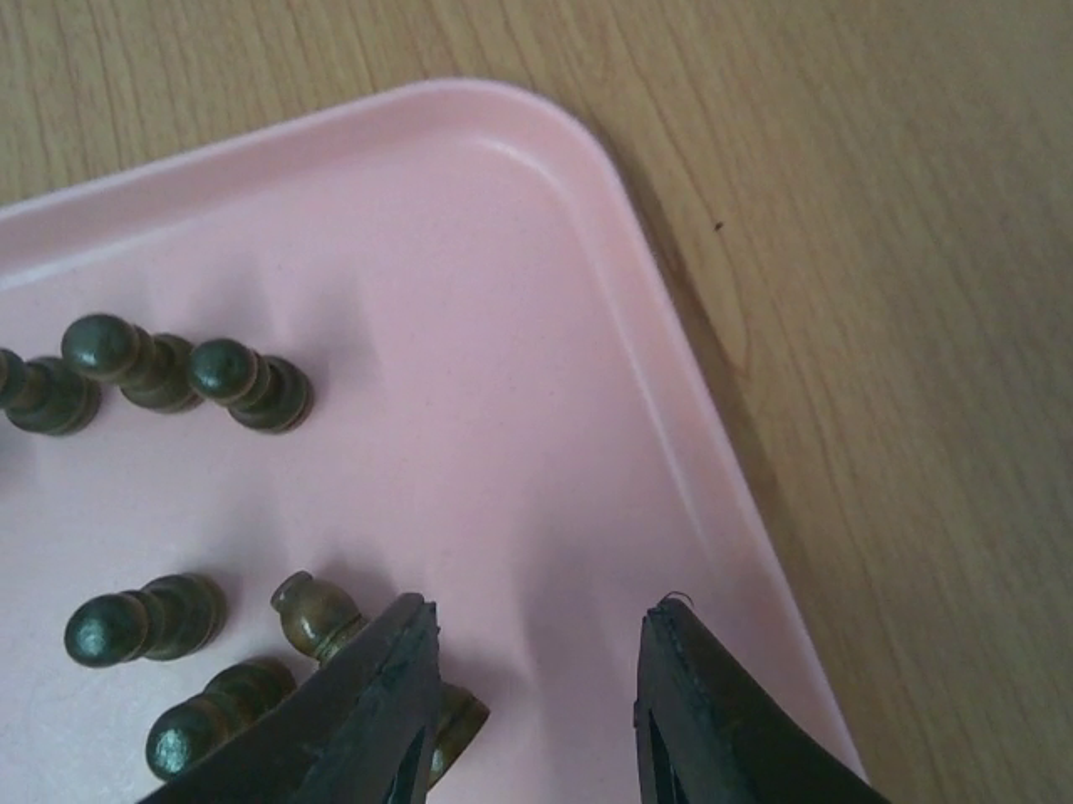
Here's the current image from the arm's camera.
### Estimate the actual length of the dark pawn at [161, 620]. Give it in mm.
The span of the dark pawn at [161, 620] along its longest direction is 27 mm.

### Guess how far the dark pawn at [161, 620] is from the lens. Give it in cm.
The depth of the dark pawn at [161, 620] is 10.7 cm.

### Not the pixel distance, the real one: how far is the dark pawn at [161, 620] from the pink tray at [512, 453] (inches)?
Measured in 3D, the distance from the dark pawn at [161, 620] to the pink tray at [512, 453] is 2.6 in.

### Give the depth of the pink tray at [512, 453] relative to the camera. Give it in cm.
The range from the camera to the pink tray at [512, 453] is 13.0 cm.

